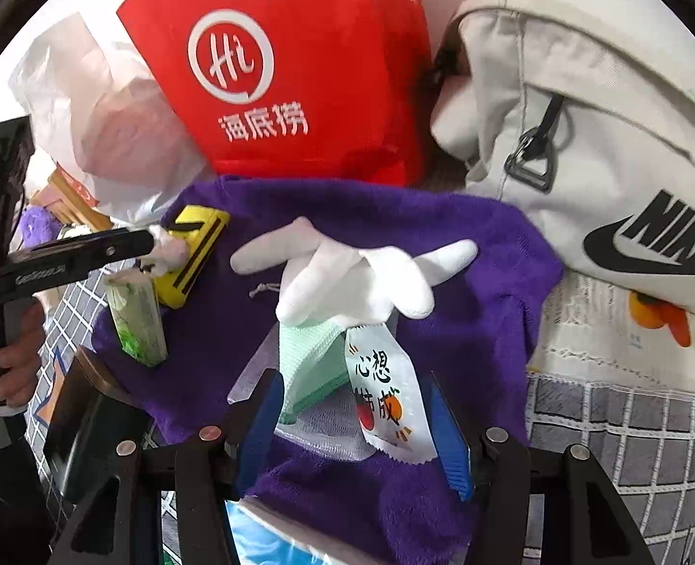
Prompt: What's the distance from my viewpoint to the green tissue pack at [137, 321]? (Unit: inches)
Response: From the viewpoint of this photo, the green tissue pack at [137, 321] is 7.3 inches away.

Prompt: What's the distance from my viewpoint to the white wet-wipe sachet at [386, 391]? (Unit: inches)
Response: From the viewpoint of this photo, the white wet-wipe sachet at [386, 391] is 4.6 inches away.

Prompt: What's the distance from my viewpoint to the purple towel at [445, 241]? (Unit: inches)
Response: From the viewpoint of this photo, the purple towel at [445, 241] is 7.7 inches away.

Prompt: What's the distance from my viewpoint to the mint cuff at [309, 364]? (Unit: inches)
Response: From the viewpoint of this photo, the mint cuff at [309, 364] is 5.6 inches away.

Prompt: What's the distance from my viewpoint to the red paper bag at [290, 77]? (Unit: inches)
Response: From the viewpoint of this photo, the red paper bag at [290, 77] is 6.5 inches away.

Prompt: What's the distance from my viewpoint to the yellow pouch at [193, 251]? (Unit: inches)
Response: From the viewpoint of this photo, the yellow pouch at [193, 251] is 9.3 inches away.

Prompt: The surface at [376, 165] and the surface at [195, 225]: which of them is farther from the lens?
Response: In terms of distance to the camera, between the surface at [376, 165] and the surface at [195, 225] the larger belongs to the surface at [195, 225].

